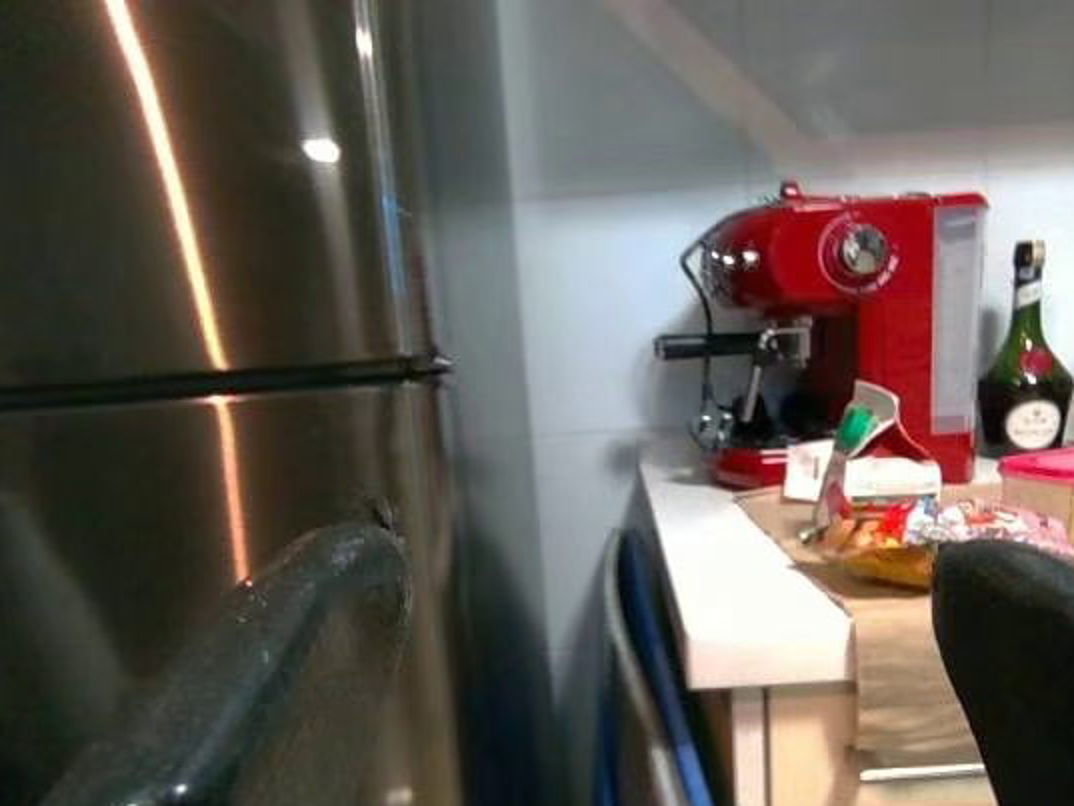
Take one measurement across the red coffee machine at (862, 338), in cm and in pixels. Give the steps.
Physical span ≈ 28.5 cm
Opposite edges: (705, 331), (975, 344)
Span in pixels = sqrt((975 - 705)^2 + (344 - 331)^2) = 270 px
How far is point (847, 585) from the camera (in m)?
0.492
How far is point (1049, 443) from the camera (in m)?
0.871
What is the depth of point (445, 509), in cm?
41.6
